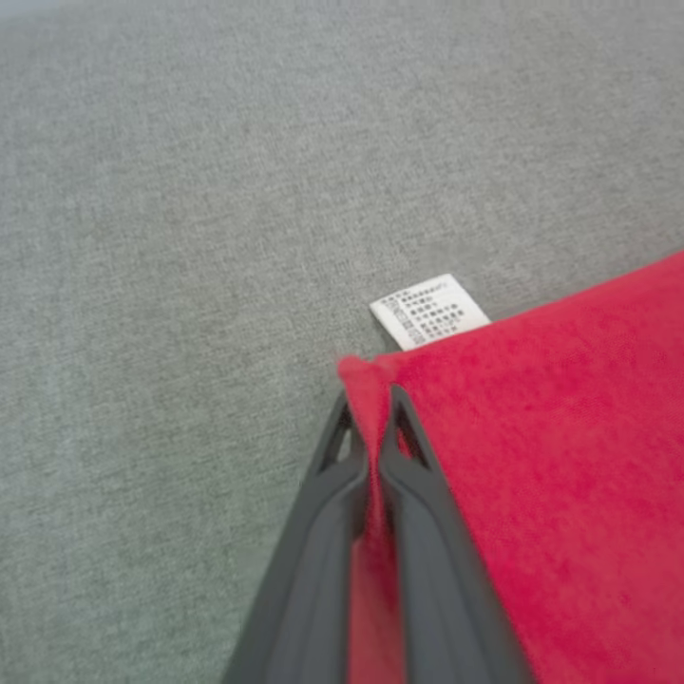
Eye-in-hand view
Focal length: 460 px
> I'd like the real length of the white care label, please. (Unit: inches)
1.1 inches
